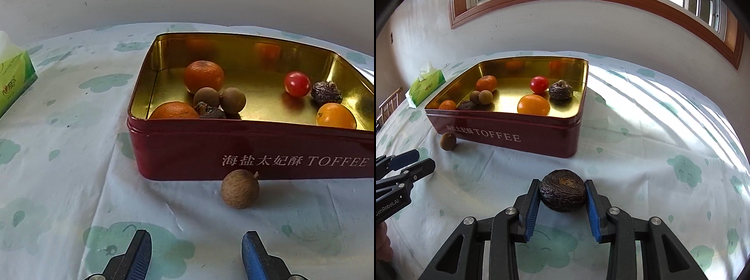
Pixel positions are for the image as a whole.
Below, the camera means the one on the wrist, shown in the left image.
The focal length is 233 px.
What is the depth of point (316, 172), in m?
0.16
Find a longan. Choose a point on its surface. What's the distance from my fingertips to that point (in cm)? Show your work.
Where the fingertips would meet: pixel (195, 234), depth ≈ 13.1 cm
Longan: pixel (239, 190), depth ≈ 13.6 cm
Forward = object depth − fingertip depth = 13.6 − 13.1 = 0.5 cm
Right of the fingertips ≈ 2.7 cm
Down from the fingertips ≈ -2.5 cm
Straight-line distance = √(forward² + right² + down²) = √(0.5² + 2.7² + (-2.5)²) = 3.7 cm
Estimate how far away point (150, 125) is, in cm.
12.9
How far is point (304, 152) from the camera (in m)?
0.14
